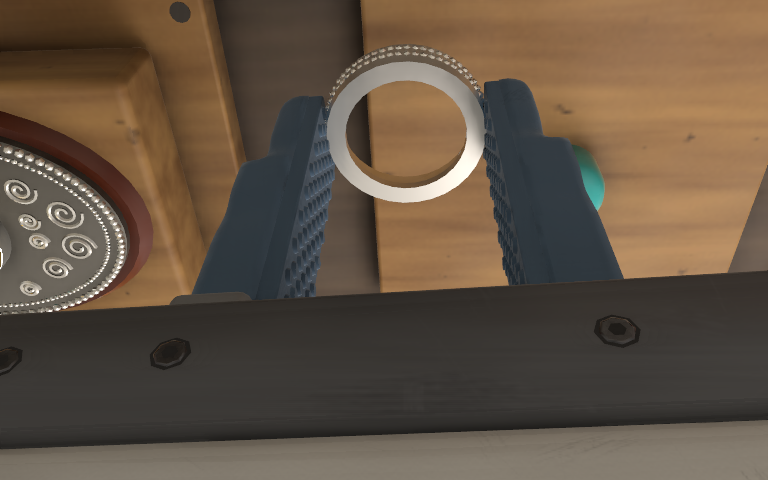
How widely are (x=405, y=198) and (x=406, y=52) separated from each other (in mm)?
38

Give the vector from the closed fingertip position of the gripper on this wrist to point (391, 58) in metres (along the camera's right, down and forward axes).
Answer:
(-0.004, -0.012, -0.017)

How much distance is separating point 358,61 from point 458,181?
38 millimetres

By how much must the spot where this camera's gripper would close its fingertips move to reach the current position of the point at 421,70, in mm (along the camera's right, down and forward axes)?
(3, -9, -17)

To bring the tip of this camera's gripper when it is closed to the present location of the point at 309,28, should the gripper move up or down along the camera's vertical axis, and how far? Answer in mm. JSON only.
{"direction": "up", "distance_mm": 37}

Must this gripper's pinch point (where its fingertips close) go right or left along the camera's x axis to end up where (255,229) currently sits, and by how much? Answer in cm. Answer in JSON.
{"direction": "left", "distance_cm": 2.8}

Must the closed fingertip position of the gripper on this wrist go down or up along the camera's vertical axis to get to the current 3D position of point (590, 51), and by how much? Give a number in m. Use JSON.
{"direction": "up", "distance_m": 0.026}

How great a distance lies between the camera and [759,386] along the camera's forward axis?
0.063 metres

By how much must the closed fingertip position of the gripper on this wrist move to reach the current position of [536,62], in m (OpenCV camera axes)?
(0.040, -0.024, 0.031)

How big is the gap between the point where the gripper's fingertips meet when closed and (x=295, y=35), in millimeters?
63

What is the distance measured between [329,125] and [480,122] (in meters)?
0.036

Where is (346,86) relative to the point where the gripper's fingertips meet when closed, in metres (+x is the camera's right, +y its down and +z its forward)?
(-0.014, -0.006, -0.014)

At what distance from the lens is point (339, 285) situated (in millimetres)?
267

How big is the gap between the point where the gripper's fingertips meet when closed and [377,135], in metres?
0.049

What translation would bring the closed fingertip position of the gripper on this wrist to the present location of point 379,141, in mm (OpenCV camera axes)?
(-7, -3, 49)

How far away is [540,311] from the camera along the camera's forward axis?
0.074 meters

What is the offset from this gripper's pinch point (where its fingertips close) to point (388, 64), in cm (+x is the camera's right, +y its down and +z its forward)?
(-0.5, -1.0, -1.7)

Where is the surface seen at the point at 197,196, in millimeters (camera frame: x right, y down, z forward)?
(-65, -15, 226)

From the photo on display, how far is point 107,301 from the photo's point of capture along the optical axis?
22.3 centimetres

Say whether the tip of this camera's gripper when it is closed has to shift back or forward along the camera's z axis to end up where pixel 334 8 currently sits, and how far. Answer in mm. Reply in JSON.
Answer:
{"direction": "forward", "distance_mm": 35}
